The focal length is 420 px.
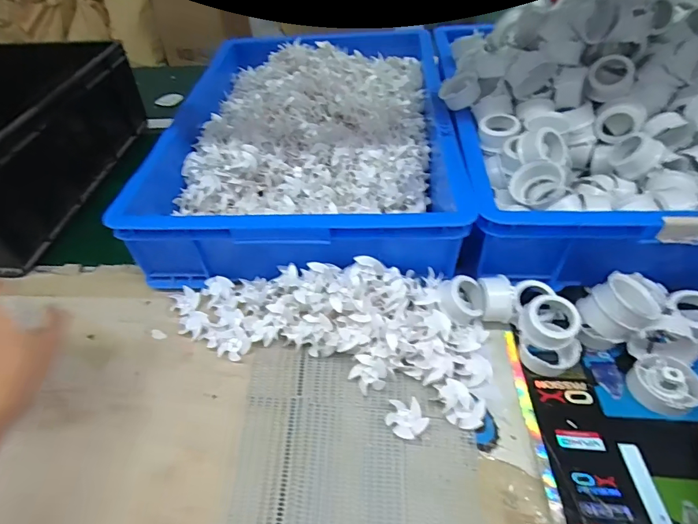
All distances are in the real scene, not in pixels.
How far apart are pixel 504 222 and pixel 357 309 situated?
17.7 centimetres

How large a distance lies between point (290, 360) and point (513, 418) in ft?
0.76

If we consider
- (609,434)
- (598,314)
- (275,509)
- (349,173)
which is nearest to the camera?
(275,509)

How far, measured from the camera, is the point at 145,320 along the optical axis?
0.52 m

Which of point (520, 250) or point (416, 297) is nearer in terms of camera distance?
point (416, 297)

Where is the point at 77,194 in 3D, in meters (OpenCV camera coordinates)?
(-0.447, -0.111, 0.657)

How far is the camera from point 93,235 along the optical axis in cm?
70.5

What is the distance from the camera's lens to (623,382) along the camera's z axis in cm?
44.9

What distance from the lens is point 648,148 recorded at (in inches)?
20.93

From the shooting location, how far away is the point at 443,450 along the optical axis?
1.319ft

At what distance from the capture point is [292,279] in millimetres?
494

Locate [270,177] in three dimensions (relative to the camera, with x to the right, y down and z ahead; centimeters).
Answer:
(-12.4, -13.1, 64.6)

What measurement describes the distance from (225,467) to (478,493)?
229 millimetres

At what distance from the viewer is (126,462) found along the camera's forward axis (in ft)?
1.26

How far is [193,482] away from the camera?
38.0 centimetres

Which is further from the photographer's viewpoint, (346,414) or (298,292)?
(298,292)

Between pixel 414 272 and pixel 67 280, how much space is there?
0.47 metres

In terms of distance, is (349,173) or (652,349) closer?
(652,349)

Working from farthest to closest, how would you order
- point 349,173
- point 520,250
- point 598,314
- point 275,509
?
point 349,173
point 520,250
point 598,314
point 275,509

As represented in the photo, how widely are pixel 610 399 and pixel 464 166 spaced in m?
0.29

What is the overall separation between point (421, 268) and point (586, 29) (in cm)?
36.1

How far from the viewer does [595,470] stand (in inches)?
15.34

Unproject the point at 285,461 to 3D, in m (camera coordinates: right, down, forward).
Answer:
(-0.061, 0.187, 0.393)
